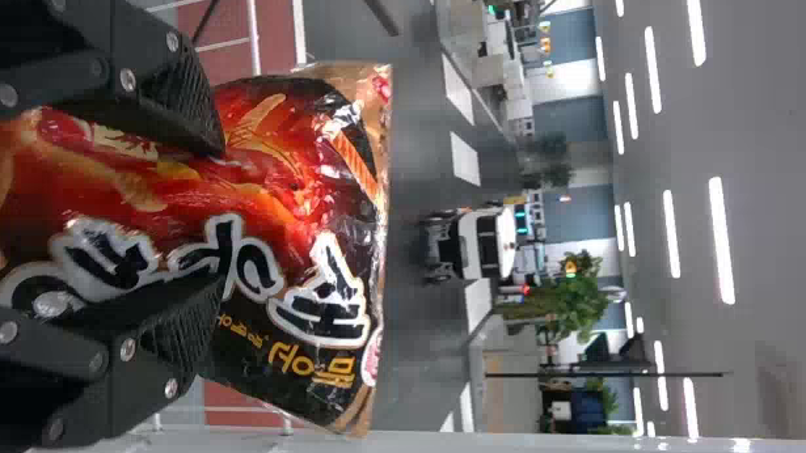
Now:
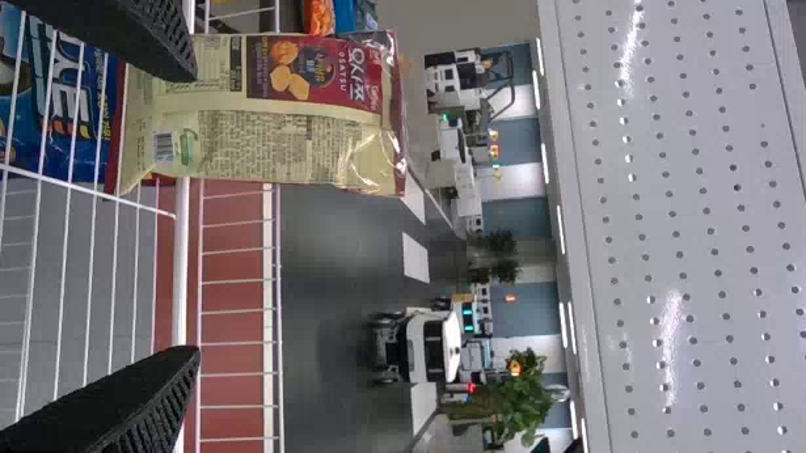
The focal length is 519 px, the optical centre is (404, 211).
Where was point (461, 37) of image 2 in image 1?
out of view
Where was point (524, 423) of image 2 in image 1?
[580, 322]
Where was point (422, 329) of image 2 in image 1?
[475, 225]
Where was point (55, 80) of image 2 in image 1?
out of view
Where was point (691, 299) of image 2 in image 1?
out of view
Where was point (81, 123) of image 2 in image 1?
out of view
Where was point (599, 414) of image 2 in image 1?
out of view
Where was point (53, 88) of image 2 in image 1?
out of view
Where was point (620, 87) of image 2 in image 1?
out of view
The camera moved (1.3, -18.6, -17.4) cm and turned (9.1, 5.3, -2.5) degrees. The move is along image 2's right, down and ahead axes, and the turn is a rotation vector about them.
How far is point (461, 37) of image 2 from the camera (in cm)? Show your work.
Same point in image 1: out of view, so can't triangulate
Estimated depth ≈ 248.1 cm
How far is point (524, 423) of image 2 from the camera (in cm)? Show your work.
Same point in image 1: (580, 322)
Lens distortion: small
Without the rotation = (580, 322) rotated by (-9.1, -5.3, 2.5) degrees = (528, 415)
Shift in y = 415 − 423 = -8 px, too small to triangulate
Estimated depth ≈ 692.8 cm
